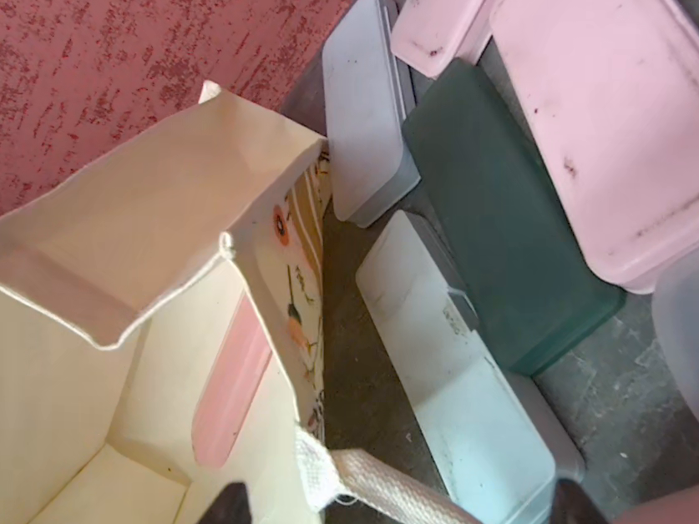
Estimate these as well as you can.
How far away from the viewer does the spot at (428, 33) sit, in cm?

40.0

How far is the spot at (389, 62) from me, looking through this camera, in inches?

17.5

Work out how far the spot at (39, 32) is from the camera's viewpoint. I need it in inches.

23.4

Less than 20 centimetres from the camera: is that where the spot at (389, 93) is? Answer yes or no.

No

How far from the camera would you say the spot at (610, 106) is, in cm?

26.3

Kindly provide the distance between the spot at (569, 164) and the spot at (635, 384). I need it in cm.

10.2

